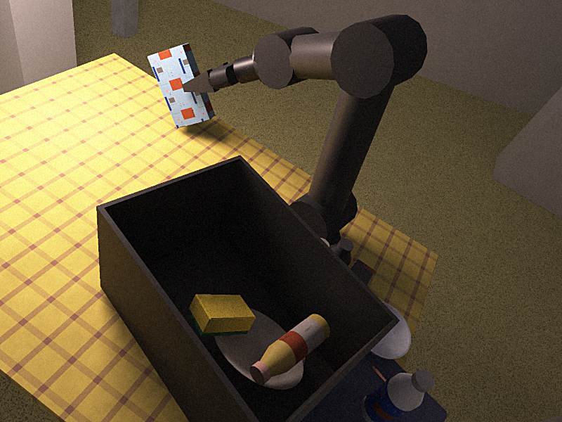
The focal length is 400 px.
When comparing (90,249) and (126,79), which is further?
(126,79)

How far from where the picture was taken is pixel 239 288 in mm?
788

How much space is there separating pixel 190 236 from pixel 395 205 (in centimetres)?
168.1

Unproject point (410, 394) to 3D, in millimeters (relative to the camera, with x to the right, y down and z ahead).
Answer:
(196, 277, 605)

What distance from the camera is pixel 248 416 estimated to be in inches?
17.19

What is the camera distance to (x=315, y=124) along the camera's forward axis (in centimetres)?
253.7

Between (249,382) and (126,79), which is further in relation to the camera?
(126,79)

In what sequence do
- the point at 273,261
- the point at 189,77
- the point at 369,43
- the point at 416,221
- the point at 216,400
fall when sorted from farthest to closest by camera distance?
1. the point at 416,221
2. the point at 189,77
3. the point at 273,261
4. the point at 369,43
5. the point at 216,400

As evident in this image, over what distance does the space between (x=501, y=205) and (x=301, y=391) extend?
2.363m

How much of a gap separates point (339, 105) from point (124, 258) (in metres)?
0.419

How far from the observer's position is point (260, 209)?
0.716 m

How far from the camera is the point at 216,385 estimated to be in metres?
0.471

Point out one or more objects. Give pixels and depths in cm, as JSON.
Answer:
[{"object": "bottle", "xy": [291, 349], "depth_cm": 59.2}, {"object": "sponge", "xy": [220, 315], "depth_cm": 59.9}, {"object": "box", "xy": [171, 81], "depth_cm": 96.1}]

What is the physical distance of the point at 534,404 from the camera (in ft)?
5.488

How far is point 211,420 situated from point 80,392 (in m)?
0.218

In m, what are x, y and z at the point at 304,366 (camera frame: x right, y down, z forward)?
(0.043, 0.281, 0.723)

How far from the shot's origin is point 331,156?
2.393ft

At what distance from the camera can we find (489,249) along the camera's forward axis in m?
2.249
